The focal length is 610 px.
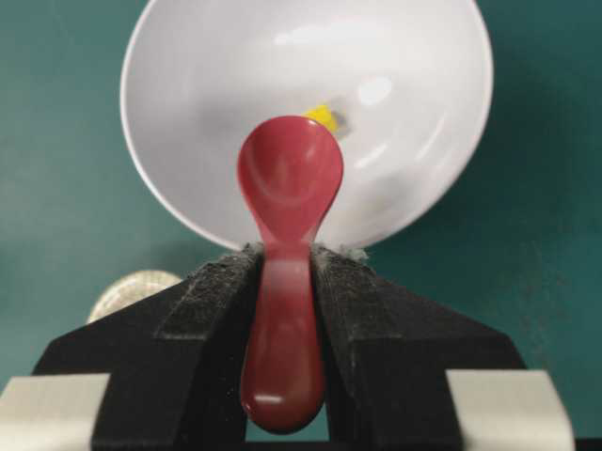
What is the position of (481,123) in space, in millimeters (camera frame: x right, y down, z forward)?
(71, -43, 237)

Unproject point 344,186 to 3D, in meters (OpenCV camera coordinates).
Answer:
(0.023, -0.023, 0.293)

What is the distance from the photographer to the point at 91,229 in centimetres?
32.0

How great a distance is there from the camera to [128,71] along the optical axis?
0.266m

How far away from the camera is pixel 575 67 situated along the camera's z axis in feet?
1.000

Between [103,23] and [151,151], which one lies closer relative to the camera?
[151,151]

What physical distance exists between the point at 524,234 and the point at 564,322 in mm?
44

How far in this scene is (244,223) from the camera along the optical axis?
0.265m

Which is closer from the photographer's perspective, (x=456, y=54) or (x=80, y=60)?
(x=456, y=54)

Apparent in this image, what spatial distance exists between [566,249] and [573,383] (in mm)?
62

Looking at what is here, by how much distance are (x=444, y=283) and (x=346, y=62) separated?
121 millimetres

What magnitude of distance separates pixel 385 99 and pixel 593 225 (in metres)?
0.116

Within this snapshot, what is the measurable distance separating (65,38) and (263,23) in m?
0.123

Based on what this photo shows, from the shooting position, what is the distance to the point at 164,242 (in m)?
0.314

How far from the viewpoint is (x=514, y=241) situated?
29.1 centimetres

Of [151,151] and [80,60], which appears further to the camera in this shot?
[80,60]

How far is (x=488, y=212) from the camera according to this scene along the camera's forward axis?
0.971 feet

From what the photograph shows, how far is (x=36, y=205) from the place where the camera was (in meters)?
0.327

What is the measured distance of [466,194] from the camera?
0.982 feet

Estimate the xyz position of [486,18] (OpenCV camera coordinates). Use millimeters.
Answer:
(99, -113, 318)

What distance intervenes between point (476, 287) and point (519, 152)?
7.1 cm
